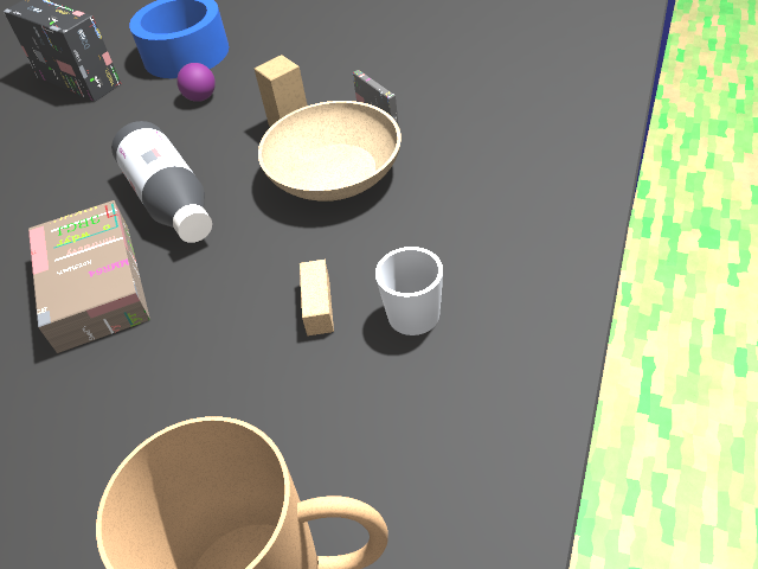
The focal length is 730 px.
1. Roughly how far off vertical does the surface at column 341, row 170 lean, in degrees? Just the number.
90
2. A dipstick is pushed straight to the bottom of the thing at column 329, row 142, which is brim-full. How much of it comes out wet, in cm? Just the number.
3
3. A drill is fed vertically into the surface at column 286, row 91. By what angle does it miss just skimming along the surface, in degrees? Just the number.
0
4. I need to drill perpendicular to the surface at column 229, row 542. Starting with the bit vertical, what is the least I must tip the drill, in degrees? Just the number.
1
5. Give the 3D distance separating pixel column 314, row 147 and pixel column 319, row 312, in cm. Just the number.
22
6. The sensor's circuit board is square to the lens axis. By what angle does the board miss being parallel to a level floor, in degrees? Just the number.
42
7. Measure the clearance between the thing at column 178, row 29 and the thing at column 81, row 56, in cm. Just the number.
3
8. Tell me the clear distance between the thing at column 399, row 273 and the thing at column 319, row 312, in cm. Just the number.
4
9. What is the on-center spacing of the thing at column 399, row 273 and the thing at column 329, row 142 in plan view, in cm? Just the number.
19
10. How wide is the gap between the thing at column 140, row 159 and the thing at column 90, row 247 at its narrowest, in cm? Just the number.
2
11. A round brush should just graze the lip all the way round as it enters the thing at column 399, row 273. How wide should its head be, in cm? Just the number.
4
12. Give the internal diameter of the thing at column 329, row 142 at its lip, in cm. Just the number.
12
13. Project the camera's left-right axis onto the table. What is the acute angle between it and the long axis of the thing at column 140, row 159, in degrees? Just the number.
58
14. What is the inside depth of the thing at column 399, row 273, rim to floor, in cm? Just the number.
4
